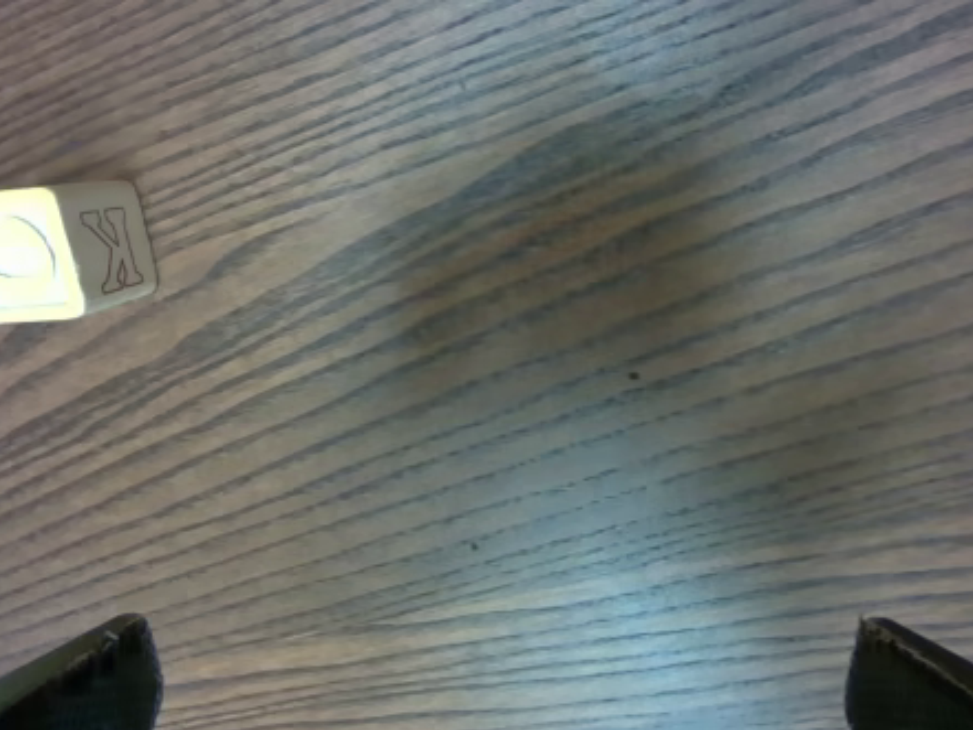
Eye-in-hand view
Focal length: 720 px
1. Where's the brown drawing at column 104, row 221 relative to the claw, left or right?
Going by the photo, left.
2. To have my jaws aim straight at the brown drawing at column 104, row 221, which way in my camera view: up or down?
Shift up.
3. What planar nudge makes the fingers point straight at the whitish block at column 51, row 245, in inches? Roughly is fine.
Slide 4 in to the left and 1 in up.
4. Estimate depth: the whitish block at column 51, row 245. Use inches. Roughly is fine.
Its depth is about 6 in.
5. What distance is the brown drawing at column 104, row 221 from the camera at, in inches? Roughly is fine.
The depth is 7 in.
